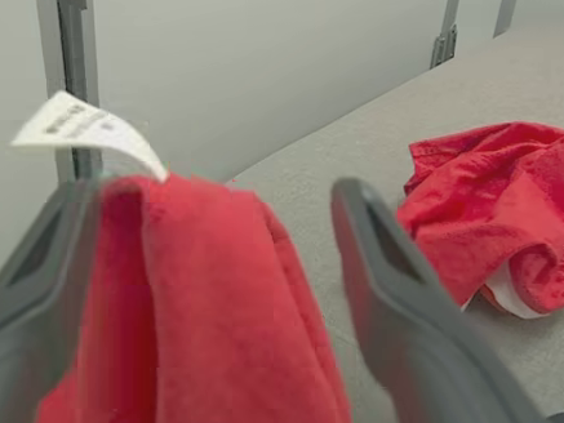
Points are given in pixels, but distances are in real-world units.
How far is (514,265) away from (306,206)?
207mm

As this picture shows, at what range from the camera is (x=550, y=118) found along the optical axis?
0.733 meters

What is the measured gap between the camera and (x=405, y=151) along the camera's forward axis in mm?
662

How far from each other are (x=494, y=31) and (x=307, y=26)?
65.0 cm

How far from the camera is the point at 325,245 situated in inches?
20.96

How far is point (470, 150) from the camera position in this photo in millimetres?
514

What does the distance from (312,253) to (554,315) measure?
0.182 m

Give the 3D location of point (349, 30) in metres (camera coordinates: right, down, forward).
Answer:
(0.132, -0.348, 1.190)

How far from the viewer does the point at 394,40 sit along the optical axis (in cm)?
135.8

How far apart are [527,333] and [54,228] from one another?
429 mm

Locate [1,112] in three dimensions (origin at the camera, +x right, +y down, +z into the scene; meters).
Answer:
(-0.307, -0.108, 0.665)

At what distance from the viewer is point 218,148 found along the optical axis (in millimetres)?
1016

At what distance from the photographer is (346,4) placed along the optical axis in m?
1.147

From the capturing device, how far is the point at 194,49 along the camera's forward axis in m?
0.872

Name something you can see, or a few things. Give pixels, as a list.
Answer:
- cloth (194, 378)
